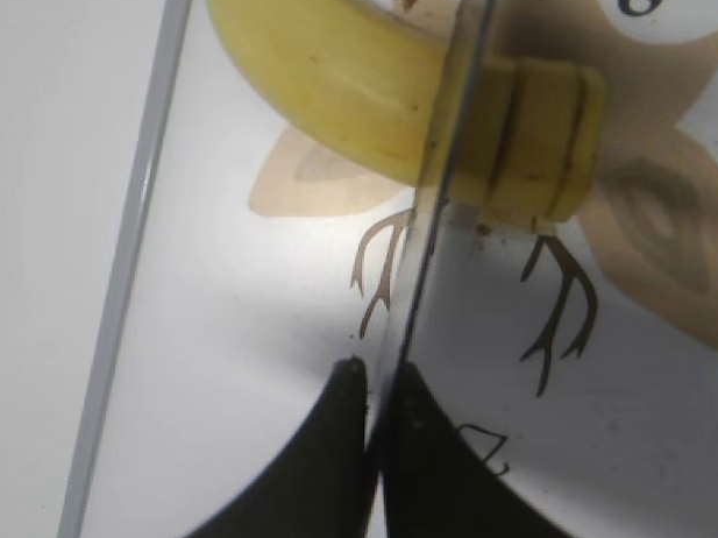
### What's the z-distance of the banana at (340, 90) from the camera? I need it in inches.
The depth of the banana at (340, 90) is 4.9 inches.

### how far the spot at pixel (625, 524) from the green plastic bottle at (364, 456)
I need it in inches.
I can't answer that: there isn't a green plastic bottle in the photo.

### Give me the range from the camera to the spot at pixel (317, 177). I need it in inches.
In camera coordinates, the spot at pixel (317, 177) has a depth of 6.3 inches.

